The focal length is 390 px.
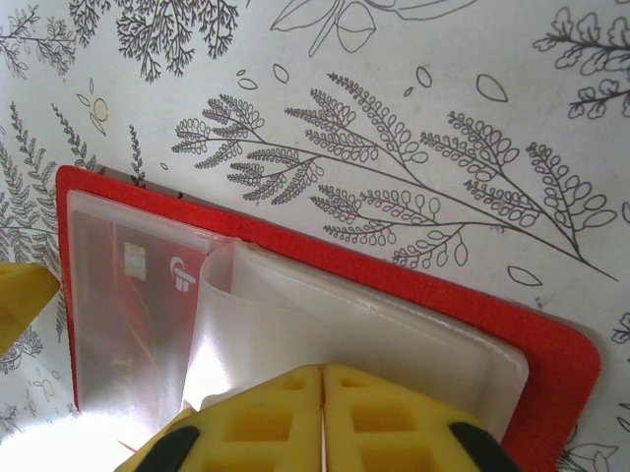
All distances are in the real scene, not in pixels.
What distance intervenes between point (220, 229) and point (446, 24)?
0.073 m

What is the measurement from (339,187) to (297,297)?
0.094 ft

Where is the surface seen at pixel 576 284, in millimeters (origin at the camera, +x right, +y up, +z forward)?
(49, -9, 72)

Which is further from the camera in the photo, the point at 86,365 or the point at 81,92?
the point at 86,365

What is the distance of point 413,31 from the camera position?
0.251 ft

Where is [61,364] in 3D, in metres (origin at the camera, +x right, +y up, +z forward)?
(-0.118, -0.059, 0.175)

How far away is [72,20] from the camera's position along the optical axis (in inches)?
4.91

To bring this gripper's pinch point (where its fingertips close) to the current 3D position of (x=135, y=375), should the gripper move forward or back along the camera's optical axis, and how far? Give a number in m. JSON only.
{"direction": "forward", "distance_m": 0.044}

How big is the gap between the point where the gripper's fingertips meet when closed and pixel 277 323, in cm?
1.8

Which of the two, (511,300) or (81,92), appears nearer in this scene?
(511,300)

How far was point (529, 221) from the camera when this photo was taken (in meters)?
0.073

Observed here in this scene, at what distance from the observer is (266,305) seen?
0.099 m

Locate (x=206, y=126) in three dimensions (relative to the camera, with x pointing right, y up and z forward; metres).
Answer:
(-0.031, 0.030, 0.107)

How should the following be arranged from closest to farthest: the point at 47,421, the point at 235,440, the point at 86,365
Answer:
the point at 235,440 → the point at 86,365 → the point at 47,421

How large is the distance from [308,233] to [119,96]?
78 mm

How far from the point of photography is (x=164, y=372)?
0.422 feet

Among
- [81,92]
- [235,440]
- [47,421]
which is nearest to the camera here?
[235,440]

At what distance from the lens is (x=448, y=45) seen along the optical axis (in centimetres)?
7.4

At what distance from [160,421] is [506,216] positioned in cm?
13.4

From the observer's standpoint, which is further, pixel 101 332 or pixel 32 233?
pixel 32 233

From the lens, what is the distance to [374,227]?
0.291ft

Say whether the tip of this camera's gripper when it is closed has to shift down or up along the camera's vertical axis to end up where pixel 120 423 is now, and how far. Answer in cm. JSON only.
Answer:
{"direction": "down", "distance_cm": 4.0}

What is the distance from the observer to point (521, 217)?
0.074m

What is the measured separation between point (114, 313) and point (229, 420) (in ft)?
0.283

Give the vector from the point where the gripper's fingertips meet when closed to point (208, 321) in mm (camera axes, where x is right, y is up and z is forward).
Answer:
(-31, 12, 12)

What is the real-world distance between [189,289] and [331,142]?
6.0 centimetres

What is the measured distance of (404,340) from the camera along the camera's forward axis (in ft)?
0.278
